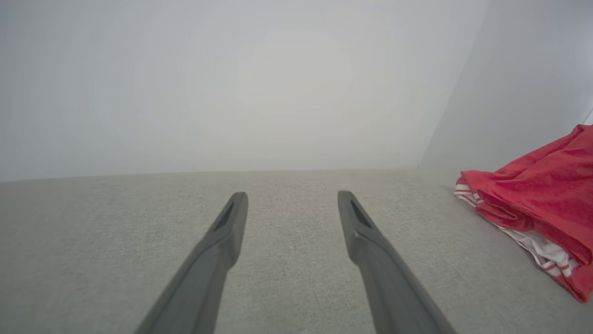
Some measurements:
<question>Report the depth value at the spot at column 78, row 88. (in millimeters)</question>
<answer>Roughly 367 millimeters.</answer>
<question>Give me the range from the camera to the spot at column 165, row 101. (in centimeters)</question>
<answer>That's 41.9 centimeters.</answer>
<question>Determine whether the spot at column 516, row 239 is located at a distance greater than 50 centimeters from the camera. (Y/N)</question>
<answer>N</answer>
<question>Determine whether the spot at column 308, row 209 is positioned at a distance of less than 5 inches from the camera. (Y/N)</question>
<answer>N</answer>
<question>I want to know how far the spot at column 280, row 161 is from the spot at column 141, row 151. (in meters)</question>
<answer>Around 0.292 meters, point to point.</answer>
